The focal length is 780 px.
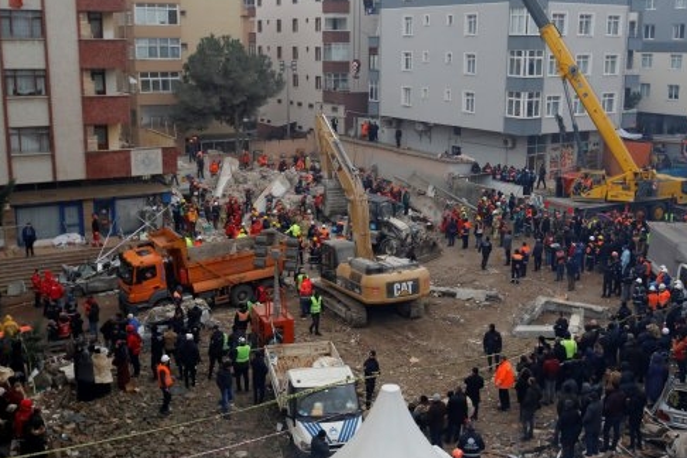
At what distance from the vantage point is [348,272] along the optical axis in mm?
22965

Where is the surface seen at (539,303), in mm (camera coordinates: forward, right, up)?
(23991, 5999, -2273)

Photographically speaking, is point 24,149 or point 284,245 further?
point 24,149

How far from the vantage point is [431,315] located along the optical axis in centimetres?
2384

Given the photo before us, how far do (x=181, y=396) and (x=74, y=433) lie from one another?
8.45ft

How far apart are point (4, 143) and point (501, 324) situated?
760 inches

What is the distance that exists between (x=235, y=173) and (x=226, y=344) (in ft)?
77.6

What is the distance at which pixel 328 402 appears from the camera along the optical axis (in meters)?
14.9

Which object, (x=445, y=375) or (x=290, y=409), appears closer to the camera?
(x=290, y=409)

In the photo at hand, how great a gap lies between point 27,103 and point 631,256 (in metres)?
22.3

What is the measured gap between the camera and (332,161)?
93.4 ft

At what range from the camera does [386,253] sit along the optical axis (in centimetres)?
2942

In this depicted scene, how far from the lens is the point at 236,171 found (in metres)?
41.9

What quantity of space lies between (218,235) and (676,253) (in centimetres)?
1725

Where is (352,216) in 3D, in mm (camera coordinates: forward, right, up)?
(25482, 300, 392)

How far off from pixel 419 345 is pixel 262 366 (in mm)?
5892

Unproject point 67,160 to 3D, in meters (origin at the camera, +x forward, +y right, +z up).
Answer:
(30.62, -10.75, 2.67)

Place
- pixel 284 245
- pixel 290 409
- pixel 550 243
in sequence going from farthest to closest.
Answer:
pixel 550 243
pixel 284 245
pixel 290 409

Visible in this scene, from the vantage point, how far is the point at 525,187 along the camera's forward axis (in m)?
37.1

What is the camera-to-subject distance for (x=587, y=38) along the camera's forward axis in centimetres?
4298

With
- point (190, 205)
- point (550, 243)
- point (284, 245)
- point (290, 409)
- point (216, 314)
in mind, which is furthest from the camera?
point (190, 205)

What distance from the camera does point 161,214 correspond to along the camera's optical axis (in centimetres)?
3198

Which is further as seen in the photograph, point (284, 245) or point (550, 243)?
point (550, 243)
